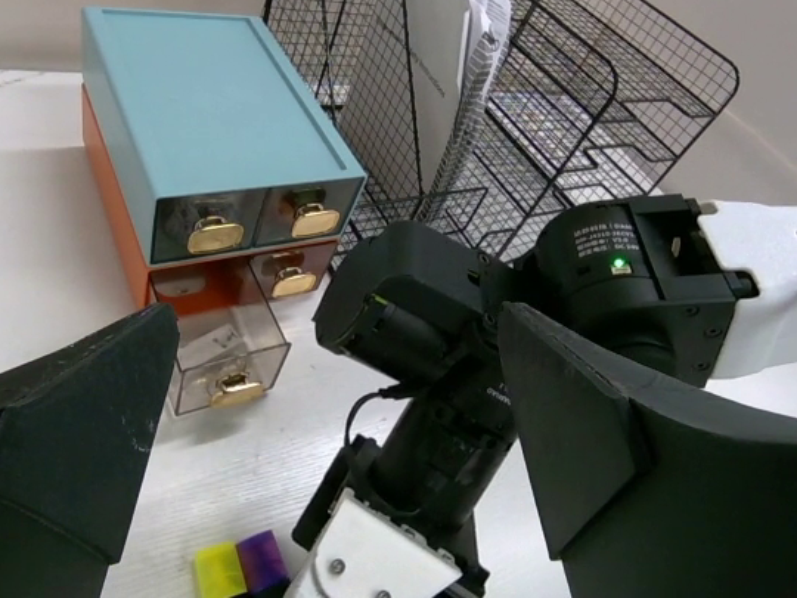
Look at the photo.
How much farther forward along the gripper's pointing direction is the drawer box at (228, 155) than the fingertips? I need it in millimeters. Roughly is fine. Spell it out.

Two hundred thirty-one millimetres

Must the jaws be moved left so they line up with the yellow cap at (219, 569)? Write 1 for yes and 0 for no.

1

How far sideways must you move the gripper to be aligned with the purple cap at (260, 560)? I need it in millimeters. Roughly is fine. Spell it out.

Left fifty-four millimetres

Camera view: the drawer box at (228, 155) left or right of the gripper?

Left

